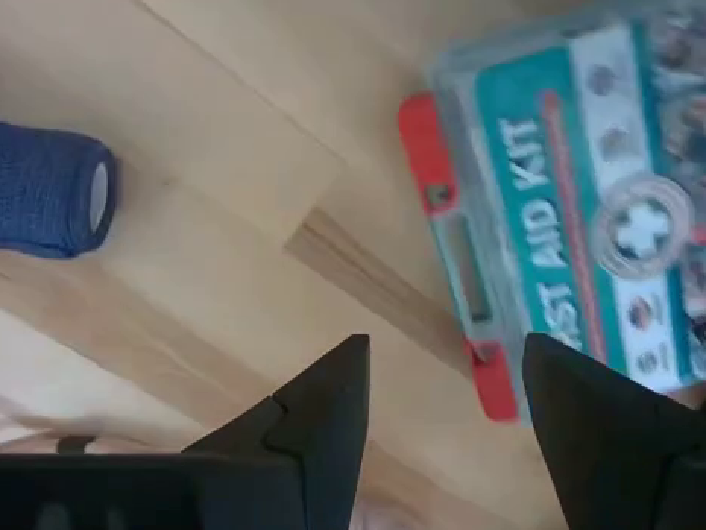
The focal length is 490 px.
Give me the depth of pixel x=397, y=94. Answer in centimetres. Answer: 19.2
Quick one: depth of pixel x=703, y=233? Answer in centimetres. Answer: 15.4
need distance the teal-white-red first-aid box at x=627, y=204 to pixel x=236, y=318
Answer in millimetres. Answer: 161
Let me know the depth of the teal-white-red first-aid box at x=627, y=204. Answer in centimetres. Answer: 15.0
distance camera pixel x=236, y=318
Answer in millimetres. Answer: 220
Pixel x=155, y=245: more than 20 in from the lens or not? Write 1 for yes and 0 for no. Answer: 0
